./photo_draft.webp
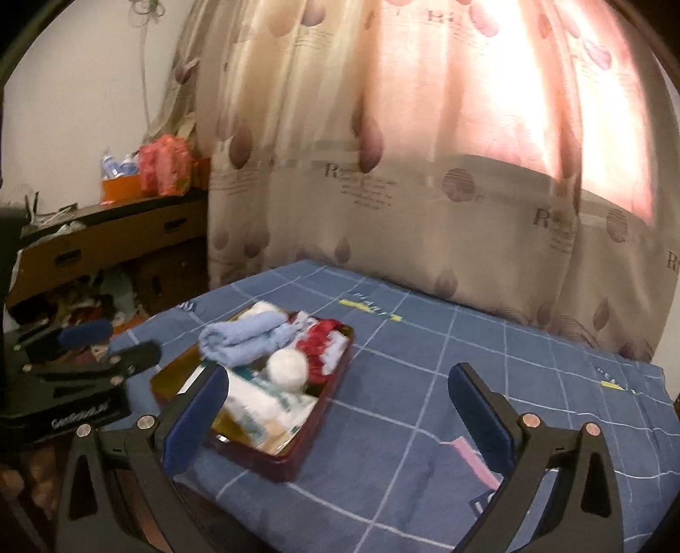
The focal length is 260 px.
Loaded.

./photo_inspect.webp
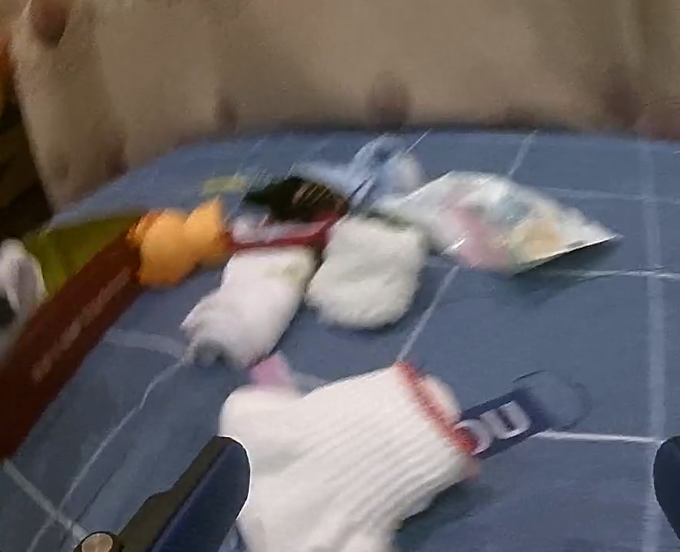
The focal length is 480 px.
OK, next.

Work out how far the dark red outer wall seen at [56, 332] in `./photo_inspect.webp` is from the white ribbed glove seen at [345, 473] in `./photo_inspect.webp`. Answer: Approximately 0.248m.
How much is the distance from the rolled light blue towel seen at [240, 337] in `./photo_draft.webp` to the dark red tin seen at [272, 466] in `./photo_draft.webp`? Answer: About 0.133m, straight-line.
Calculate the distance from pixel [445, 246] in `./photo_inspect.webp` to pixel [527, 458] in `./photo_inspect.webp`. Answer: It comes to 0.165m.
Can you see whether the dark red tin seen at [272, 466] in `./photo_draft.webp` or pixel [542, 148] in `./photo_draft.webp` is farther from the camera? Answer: Probably pixel [542, 148] in `./photo_draft.webp`.
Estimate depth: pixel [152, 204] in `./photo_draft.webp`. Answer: 0.683m from the camera.
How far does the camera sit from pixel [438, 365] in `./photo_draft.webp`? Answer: About 0.385m from the camera.
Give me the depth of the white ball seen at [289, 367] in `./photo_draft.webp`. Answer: The white ball seen at [289, 367] in `./photo_draft.webp` sits about 0.248m away.
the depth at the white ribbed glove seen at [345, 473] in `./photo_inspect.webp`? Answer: About 0.146m from the camera.
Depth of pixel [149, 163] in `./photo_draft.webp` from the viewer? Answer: I'd estimate 0.674m.
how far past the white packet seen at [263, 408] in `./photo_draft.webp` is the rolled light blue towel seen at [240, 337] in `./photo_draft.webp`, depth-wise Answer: 0.040m more distance.
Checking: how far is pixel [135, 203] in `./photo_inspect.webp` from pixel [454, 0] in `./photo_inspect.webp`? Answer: That's roughly 0.454m.
